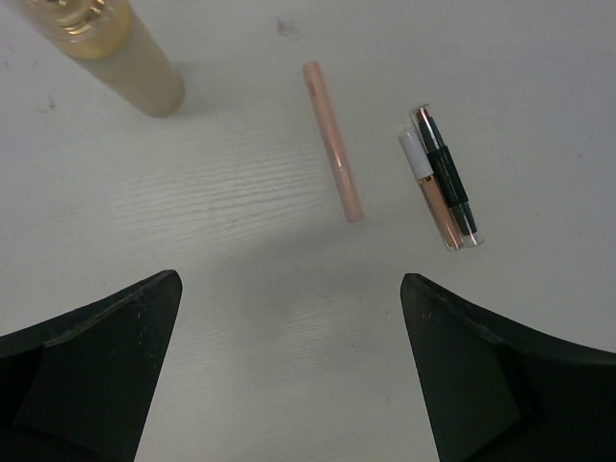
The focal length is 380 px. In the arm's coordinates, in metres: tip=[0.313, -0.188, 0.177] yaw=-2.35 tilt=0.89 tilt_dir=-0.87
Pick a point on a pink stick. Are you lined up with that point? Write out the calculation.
Pink stick: at (332, 140)
Going straight down, the gripper lands at: (276, 258)
Error right in the image ≈ 0.044 m
Error up in the image ≈ 0.095 m
Image right, in the arm's axes = (cos(yaw), sin(yaw)) = (cos(-2.35), sin(-2.35)) = (-0.703, -0.711)
Image up, in the arm's axes = (-sin(yaw), cos(yaw)) = (0.711, -0.703)
Move = error right × image right + error up × image up = 0.044 × (-0.703, -0.711) + 0.095 × (0.711, -0.703) = (0.037, -0.098) m
Target = tip + move = (0.313, -0.188) + (0.037, -0.098) = (0.350, -0.286) m
Length of the move = √(0.037² + (-0.098)²) = 0.105 m
Lined up (within 0.02 m)? 0.105 ≥ 0.02, so no
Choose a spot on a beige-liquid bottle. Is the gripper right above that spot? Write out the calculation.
Beige-liquid bottle: at (105, 48)
Going straight down, the gripper lands at: (276, 258)
Error right in the image ≈ -0.087 m
Error up in the image ≈ 0.108 m
Image right, in the arm's axes = (cos(yaw), sin(yaw)) = (cos(-2.35), sin(-2.35)) = (-0.703, -0.711)
Image up, in the arm's axes = (-sin(yaw), cos(yaw)) = (0.711, -0.703)
Move = error right × image right + error up × image up = -0.087 × (-0.703, -0.711) + 0.108 × (0.711, -0.703) = (0.138, -0.014) m
Target = tip + move = (0.313, -0.188) + (0.138, -0.014) = (0.451, -0.202) m
Length of the move = √(0.138² + (-0.014)²) = 0.139 m
Lined up (within 0.02 m)? 0.139 ≥ 0.02, so no
